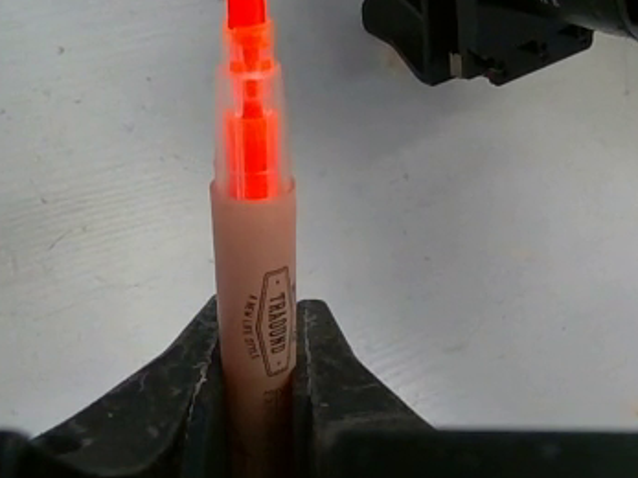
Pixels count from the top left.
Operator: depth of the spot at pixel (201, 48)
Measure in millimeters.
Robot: 304mm
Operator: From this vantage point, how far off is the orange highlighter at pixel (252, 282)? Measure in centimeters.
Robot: 9.6cm
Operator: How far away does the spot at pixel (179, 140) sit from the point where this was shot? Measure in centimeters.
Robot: 29.7cm
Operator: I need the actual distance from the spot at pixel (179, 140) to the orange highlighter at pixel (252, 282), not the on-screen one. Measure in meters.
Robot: 0.213m
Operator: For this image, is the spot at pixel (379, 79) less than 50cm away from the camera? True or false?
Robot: True
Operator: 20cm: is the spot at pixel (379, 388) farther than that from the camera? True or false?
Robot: False
